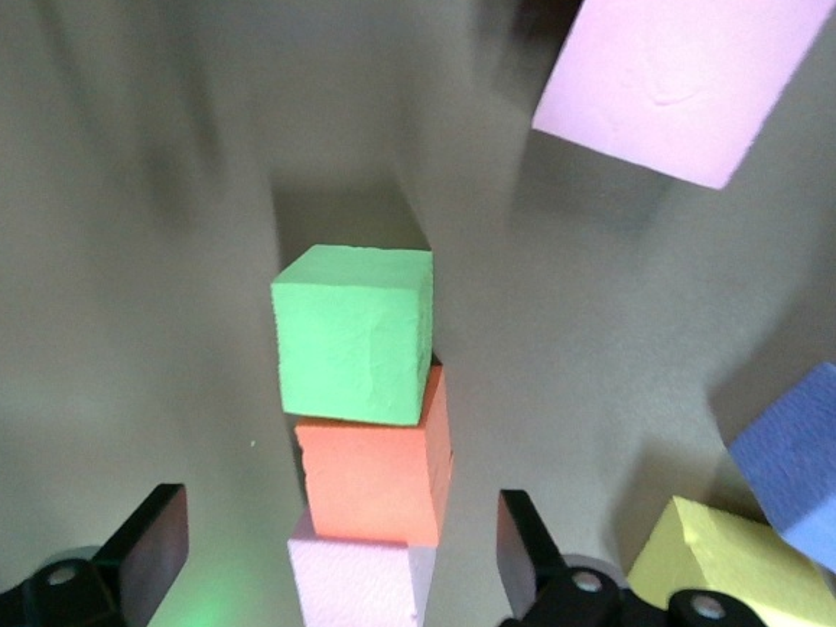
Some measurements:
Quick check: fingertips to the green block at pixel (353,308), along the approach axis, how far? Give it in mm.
61mm.
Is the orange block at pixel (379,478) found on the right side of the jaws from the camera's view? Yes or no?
Yes.
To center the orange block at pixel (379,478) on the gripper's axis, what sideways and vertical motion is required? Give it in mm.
10mm to the right; 20mm down.
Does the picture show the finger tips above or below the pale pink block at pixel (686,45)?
Below.
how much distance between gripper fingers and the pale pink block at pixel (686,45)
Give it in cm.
17.2cm.
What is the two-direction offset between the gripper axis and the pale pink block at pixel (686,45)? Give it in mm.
101mm to the right; 139mm up.
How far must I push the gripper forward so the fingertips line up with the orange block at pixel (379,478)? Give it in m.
0.081m.
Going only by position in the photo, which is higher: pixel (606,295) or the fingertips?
Pixel (606,295).
